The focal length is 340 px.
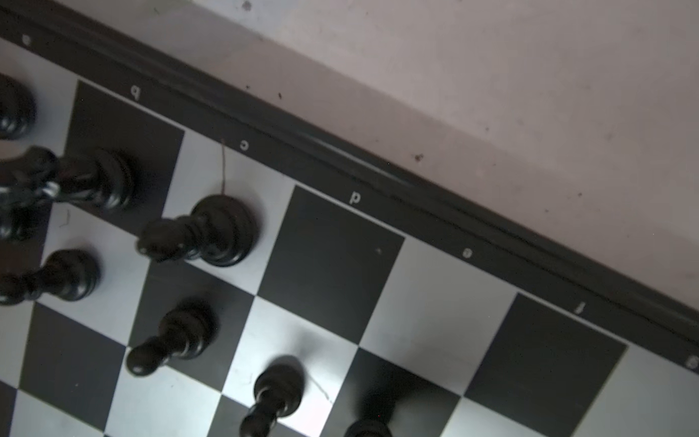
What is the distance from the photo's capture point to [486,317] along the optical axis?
9.6 centimetres

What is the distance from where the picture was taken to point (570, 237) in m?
0.11

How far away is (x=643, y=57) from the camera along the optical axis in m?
0.10

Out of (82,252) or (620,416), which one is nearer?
(620,416)

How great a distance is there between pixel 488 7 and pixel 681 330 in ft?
0.34

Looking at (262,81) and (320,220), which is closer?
(320,220)

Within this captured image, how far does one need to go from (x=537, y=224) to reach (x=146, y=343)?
12.4 centimetres

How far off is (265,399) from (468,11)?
0.13 meters

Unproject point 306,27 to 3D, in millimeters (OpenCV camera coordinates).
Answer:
(-13, -57, 120)

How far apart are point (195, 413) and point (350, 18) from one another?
0.440ft

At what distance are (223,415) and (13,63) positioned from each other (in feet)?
0.40

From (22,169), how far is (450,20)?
0.12 meters

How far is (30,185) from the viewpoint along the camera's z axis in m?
0.09

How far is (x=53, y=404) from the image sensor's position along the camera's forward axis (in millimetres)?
124

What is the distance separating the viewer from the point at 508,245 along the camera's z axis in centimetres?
9.3

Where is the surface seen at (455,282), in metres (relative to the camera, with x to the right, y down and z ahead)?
(0.032, 0.018, 0.097)

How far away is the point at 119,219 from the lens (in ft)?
0.37

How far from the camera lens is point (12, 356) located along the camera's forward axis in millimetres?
125

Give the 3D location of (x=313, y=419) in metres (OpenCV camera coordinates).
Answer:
(-0.012, 0.063, 0.107)

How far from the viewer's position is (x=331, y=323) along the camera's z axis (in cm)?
10.4
